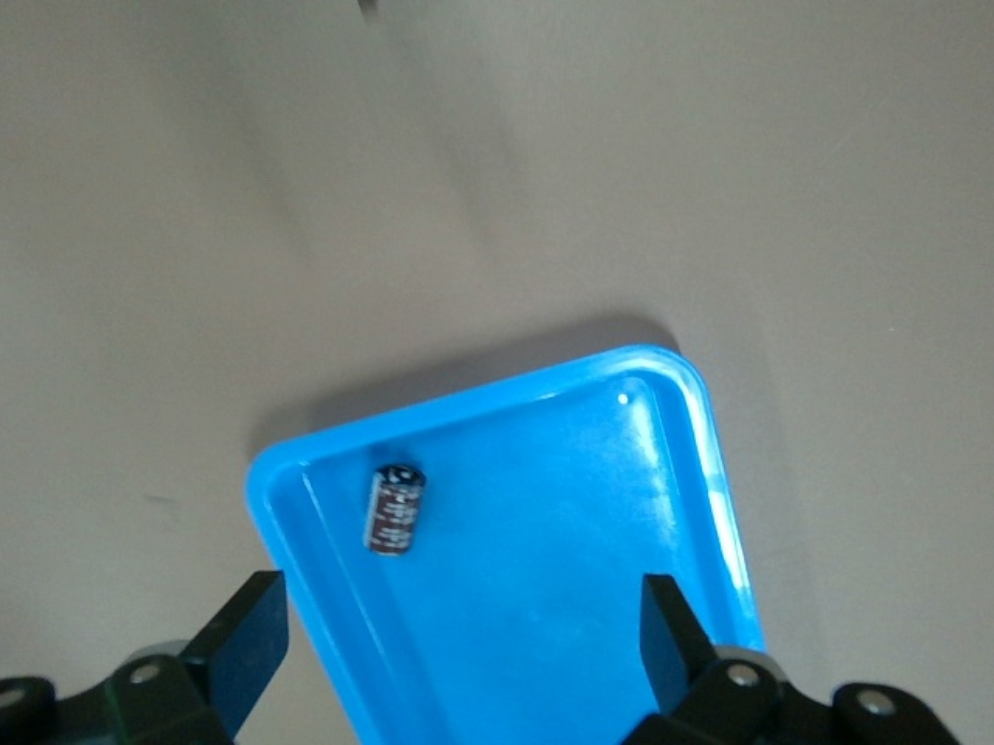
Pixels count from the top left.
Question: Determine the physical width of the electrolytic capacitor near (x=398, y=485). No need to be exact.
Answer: About 3 cm.

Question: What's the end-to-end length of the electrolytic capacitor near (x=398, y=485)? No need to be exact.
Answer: About 5 cm.

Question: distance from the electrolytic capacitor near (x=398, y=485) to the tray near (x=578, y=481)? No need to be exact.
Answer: About 11 cm.

